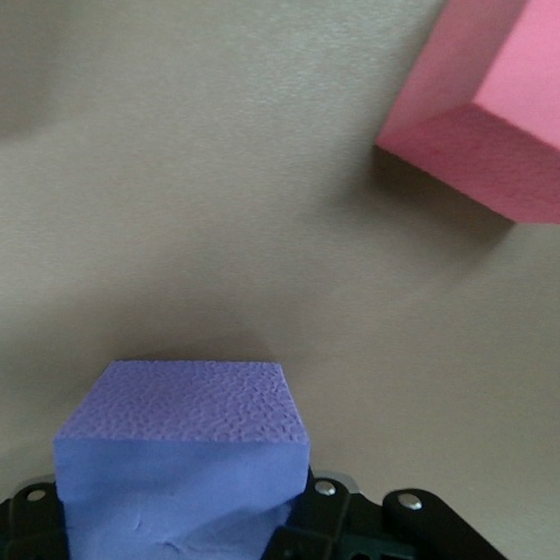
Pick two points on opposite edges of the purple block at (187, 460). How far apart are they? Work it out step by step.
True span ≈ 5.9 cm
Opposite edges: (55, 460), (308, 460)
Apparent span = 308 - 55 = 253 px
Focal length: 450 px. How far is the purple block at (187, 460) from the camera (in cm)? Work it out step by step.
Depth = focal length · true span / apparent span = 450 · 5.9 / 253 = 10.5 cm
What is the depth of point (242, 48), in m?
0.148
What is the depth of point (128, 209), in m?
0.155
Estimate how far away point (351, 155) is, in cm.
15.4
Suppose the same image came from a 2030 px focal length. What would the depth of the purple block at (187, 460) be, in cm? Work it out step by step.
Depth = focal length · true span / apparent span = 2030 · 5.9 / 253 = 47.3 cm
